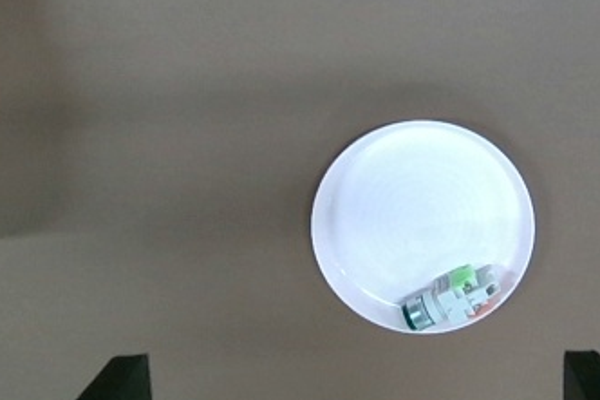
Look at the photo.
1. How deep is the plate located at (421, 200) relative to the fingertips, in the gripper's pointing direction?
42.0 centimetres.
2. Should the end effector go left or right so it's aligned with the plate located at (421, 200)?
Right.
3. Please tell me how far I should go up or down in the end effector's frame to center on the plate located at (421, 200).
6.3 centimetres down.
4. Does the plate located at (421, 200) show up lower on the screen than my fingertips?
No.
